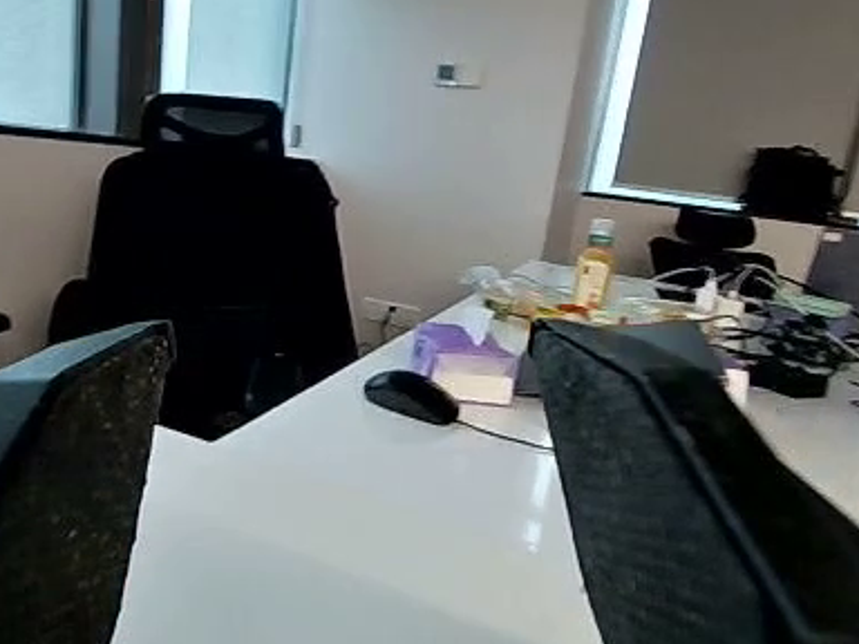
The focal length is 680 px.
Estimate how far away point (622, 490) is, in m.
0.073
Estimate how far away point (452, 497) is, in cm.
53.2
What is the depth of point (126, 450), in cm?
8.5
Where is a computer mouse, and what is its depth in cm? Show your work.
Pixel: (408, 394)
Opposite edges: (369, 380), (458, 410)
Size in the image = sqrt((458 - 369)**2 + (410 - 380)**2) = 94 px
Real size ~ 9.5 cm
Distance = focal length * real size / size in the image = 680 * 9.5 / 94 = 68.7 cm
